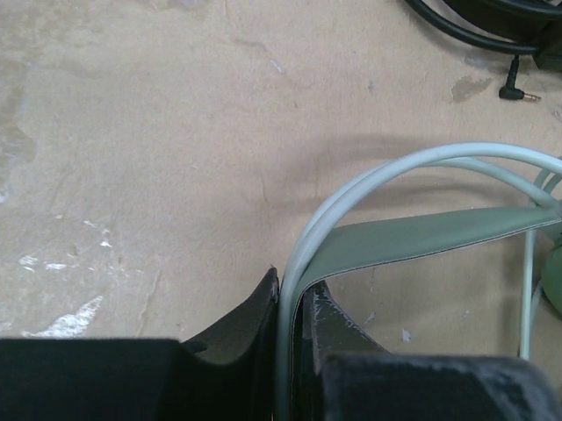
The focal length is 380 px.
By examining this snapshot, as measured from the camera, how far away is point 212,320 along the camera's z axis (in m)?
0.17

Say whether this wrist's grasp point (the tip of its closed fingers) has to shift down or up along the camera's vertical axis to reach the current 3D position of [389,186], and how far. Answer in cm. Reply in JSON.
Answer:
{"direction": "up", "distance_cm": 3.9}

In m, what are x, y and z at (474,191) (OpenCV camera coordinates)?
(0.112, -0.011, 0.208)

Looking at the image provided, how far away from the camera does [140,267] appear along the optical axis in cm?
17.4

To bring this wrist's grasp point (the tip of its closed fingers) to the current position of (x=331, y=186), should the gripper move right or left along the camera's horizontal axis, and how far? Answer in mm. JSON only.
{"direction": "right", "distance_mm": 19}

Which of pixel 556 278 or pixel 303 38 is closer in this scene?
pixel 556 278

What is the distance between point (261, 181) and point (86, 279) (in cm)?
8.8

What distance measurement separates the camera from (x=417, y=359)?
33mm

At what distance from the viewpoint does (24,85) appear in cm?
18.2

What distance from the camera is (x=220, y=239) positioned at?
0.18 metres

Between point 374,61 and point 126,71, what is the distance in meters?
0.13

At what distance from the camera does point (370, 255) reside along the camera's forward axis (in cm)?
12.4

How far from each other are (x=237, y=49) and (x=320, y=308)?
0.15m

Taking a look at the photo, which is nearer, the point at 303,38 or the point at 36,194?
the point at 36,194

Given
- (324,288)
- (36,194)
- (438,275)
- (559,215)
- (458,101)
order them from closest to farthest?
1. (324,288)
2. (559,215)
3. (36,194)
4. (438,275)
5. (458,101)

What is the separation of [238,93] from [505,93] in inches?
6.34

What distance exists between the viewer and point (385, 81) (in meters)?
0.21

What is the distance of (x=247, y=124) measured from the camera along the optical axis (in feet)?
0.64

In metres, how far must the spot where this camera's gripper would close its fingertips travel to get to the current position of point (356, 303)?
0.05

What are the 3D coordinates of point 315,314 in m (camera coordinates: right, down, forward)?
(0.009, 0.027, 0.096)

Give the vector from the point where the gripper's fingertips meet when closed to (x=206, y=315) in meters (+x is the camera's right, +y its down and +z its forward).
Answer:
(-0.040, 0.021, 0.026)

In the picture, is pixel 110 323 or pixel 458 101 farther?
pixel 458 101

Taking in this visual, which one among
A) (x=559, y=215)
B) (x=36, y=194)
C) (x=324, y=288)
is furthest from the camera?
(x=36, y=194)

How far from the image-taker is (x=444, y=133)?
21.2cm

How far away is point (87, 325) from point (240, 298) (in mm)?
64

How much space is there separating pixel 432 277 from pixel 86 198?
173 mm

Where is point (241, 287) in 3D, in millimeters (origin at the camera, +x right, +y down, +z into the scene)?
(-18, 36, 179)
